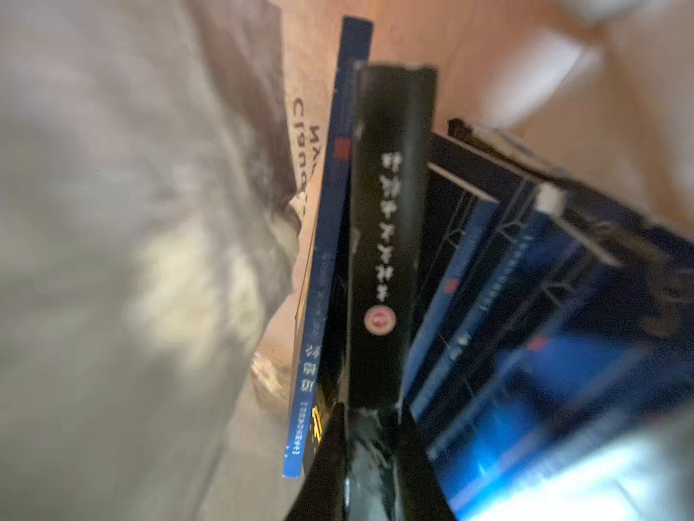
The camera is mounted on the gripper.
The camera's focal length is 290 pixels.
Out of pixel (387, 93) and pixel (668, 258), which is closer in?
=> pixel (387, 93)
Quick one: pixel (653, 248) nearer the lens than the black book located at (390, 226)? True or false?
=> false
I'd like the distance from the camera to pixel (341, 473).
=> around 2.7 in
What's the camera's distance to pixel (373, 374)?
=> around 2.8 in
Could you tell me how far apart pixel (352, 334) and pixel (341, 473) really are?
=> around 1.2 in
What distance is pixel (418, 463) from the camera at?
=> around 2.7 in
